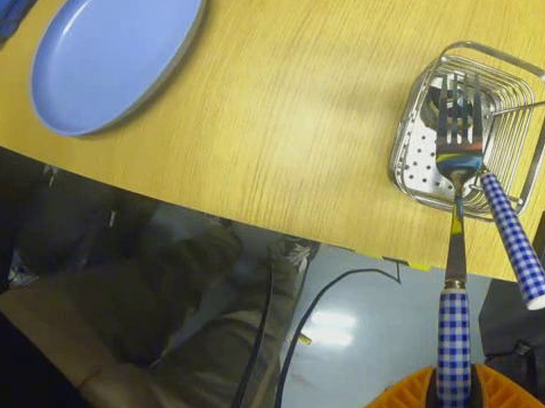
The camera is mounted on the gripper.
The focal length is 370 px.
Is point [182, 141] further back in the scene than point [518, 359]?
1) No
2) Yes

1

For this photo, is point [289, 182] or point [394, 281] closer to the camera?
1) point [289, 182]
2) point [394, 281]

1

Which of the two, point [339, 336] or point [366, 106], is further from the camera?
1) point [366, 106]
2) point [339, 336]

2

Camera distance of point [443, 233]?
1) 274 millimetres
2) 413 millimetres

1

